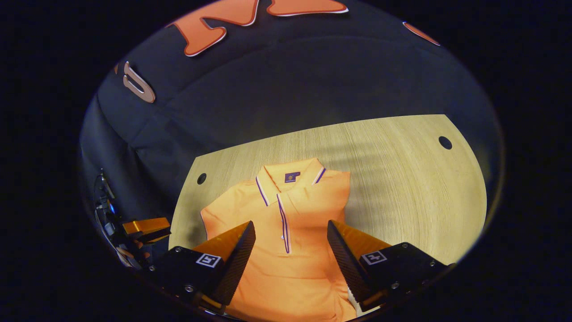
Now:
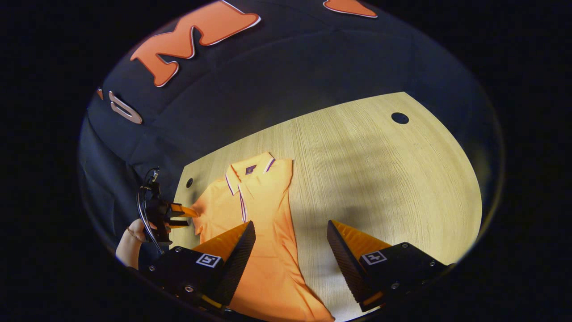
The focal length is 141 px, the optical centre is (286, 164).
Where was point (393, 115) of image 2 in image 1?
[440, 139]
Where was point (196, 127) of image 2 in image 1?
[223, 114]
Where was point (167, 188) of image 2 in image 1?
[172, 179]
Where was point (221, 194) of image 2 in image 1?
[249, 201]
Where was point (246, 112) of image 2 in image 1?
[293, 106]
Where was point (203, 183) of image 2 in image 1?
[221, 182]
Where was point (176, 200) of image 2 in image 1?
[182, 197]
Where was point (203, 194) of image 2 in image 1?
[221, 197]
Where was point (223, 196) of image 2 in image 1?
[252, 204]
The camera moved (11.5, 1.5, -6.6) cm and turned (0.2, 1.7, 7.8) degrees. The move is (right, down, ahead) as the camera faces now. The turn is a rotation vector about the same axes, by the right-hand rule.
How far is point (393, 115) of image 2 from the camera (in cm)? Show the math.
In image 1: (440, 139)
Lens distortion: too large to triangulate
Depth by eye ≈ 29.7 cm
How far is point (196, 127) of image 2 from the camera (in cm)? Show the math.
In image 1: (223, 114)
Lens distortion: too large to triangulate
Depth by eye ≈ 44.3 cm
